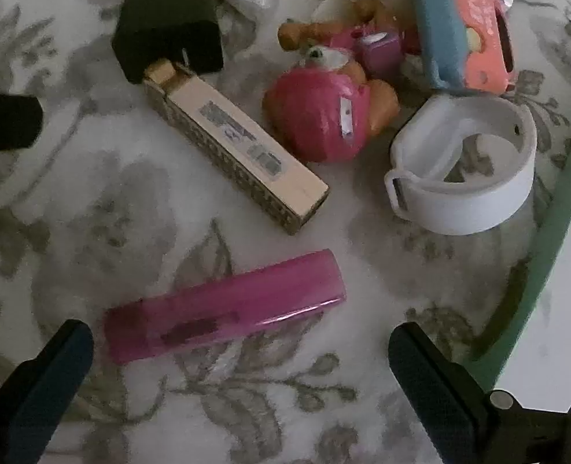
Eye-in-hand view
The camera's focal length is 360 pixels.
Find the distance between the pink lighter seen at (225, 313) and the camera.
Looks like 110 mm.
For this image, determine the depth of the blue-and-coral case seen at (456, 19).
About 100 mm.
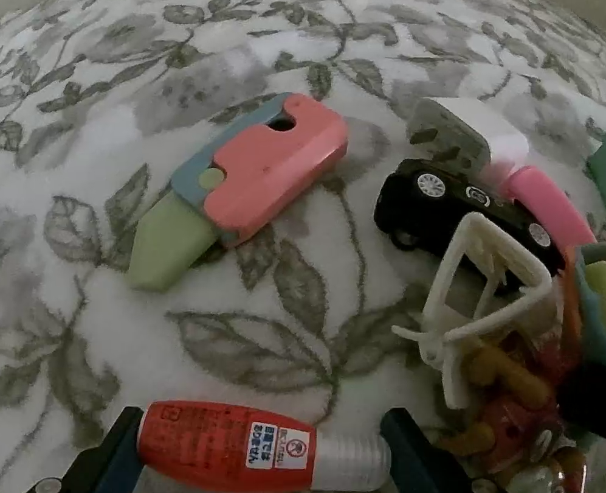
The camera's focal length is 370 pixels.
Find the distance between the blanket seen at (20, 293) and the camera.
Looks like 126 mm.
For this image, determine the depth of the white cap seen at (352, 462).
About 93 mm.
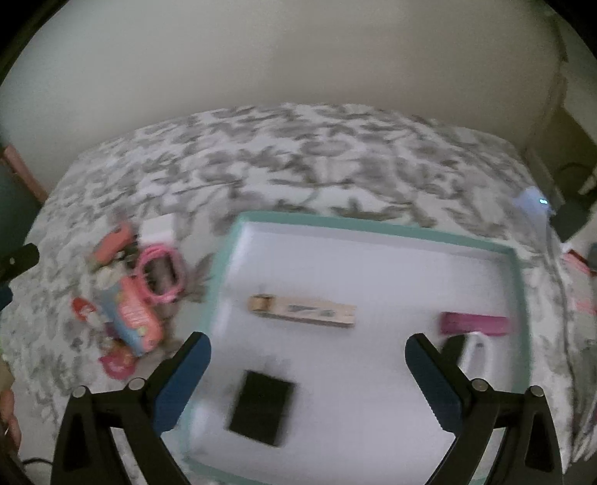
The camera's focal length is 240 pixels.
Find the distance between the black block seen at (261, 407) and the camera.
Looks like 131 mm.
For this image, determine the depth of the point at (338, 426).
About 141 mm.
